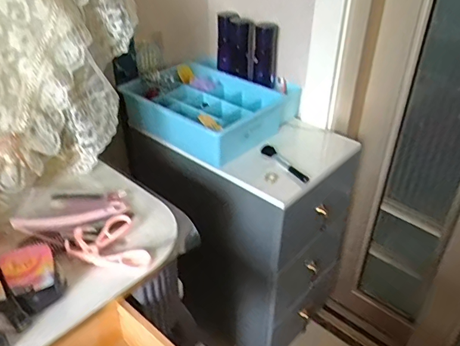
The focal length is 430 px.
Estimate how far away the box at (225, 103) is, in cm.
90.1
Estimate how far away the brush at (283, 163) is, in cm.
76.9
